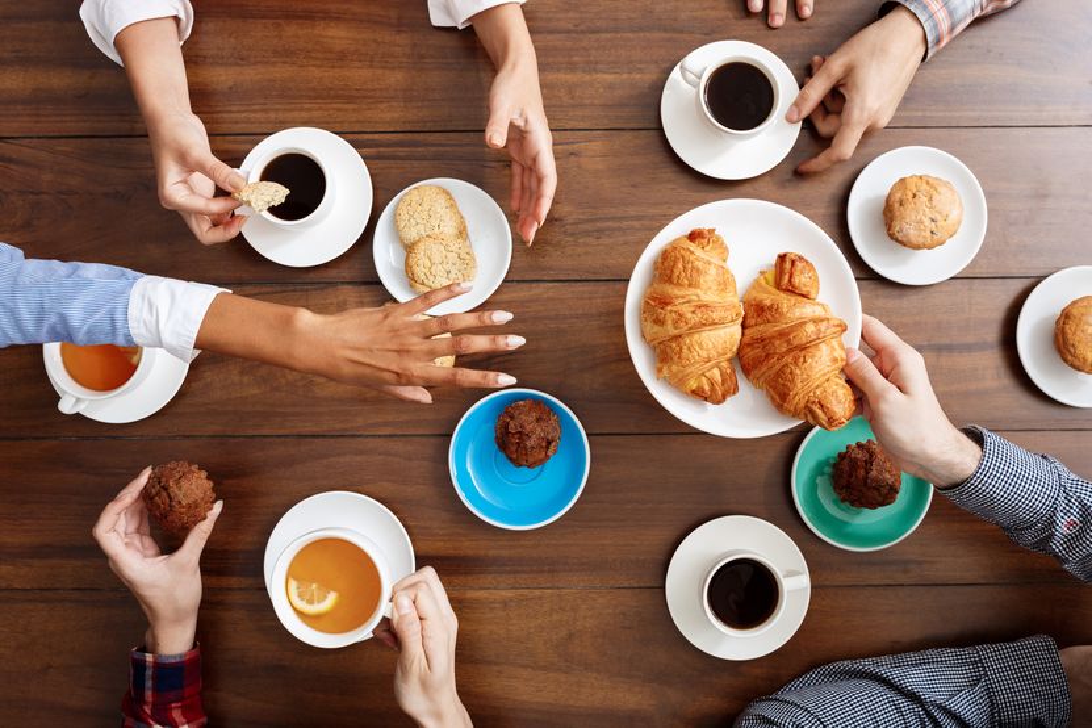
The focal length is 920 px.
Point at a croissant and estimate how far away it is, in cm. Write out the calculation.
Location: (694, 317)
Endpoints: (690, 231), (699, 398)
Size in the image = √((699 − 690)² + (398 − 231)²) = 167 px
Actual size ≈ 16.6 cm
Depth = focal length × actual size ÷ size in the image = 920 × 16.6 ÷ 167 = 91.4 cm
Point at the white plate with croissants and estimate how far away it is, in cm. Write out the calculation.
Location: (744, 321)
Endpoints: (670, 224), (828, 429)
Size in the image = √((828 − 670)² + (429 − 224)²) = 259 px
Actual size ≈ 26.2 cm
Depth = focal length × actual size ÷ size in the image = 920 × 26.2 ÷ 259 = 93.1 cm
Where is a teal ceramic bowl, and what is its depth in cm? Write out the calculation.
Location: (842, 514)
Endpoints: (796, 454), (906, 536)
Size in the image = √((906 − 796)² + (536 − 454)²) = 137 px
Actual size ≈ 15.3 cm
Depth = focal length × actual size ÷ size in the image = 920 × 15.3 ÷ 137 = 102.7 cm
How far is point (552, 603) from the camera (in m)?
1.044
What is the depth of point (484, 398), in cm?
102.1
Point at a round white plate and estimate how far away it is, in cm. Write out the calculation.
Location: (744, 260)
Endpoints: (686, 421), (786, 208)
Size in the image = √((786 − 686)² + (421 − 208)²) = 235 px
Actual size ≈ 24.7 cm
Depth = focal length × actual size ÷ size in the image = 920 × 24.7 ÷ 235 = 96.7 cm
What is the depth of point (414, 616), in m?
0.932
